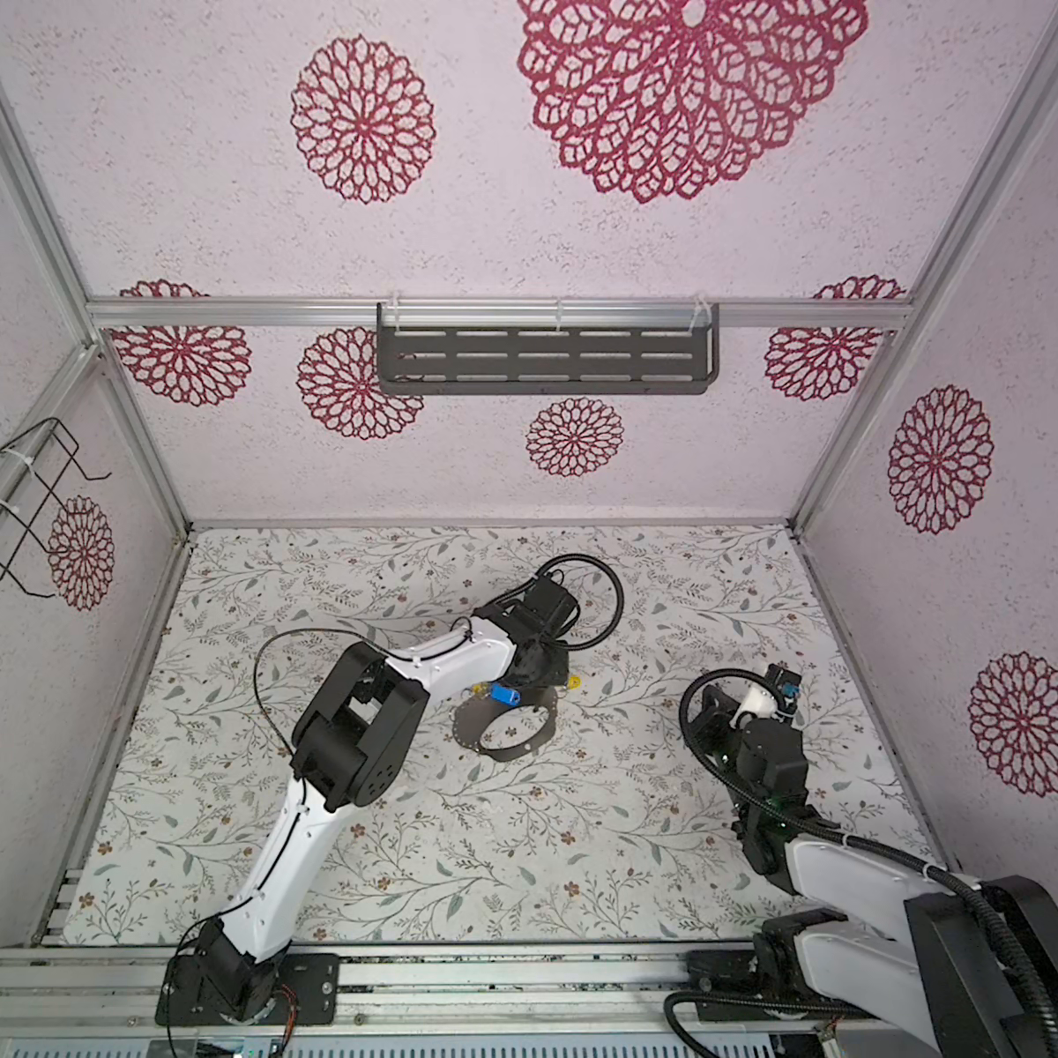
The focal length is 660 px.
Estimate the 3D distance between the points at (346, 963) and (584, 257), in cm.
96.7
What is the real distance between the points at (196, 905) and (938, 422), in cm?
120.0
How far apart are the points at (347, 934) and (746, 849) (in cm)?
47.4
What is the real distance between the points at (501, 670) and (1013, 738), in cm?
64.8
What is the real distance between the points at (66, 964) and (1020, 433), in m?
1.32
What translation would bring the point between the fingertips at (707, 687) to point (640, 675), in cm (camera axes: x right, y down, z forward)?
-5.5, 0.3, 13.7
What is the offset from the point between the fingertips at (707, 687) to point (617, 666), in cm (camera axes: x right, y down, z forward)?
-8.8, -1.0, 14.7
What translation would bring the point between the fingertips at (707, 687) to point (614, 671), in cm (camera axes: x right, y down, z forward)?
-9.5, -0.3, 14.4
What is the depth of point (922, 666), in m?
0.97
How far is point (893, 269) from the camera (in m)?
0.93
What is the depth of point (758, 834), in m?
0.68
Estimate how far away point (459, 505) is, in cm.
126.0
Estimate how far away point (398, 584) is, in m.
1.15
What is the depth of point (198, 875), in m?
0.84
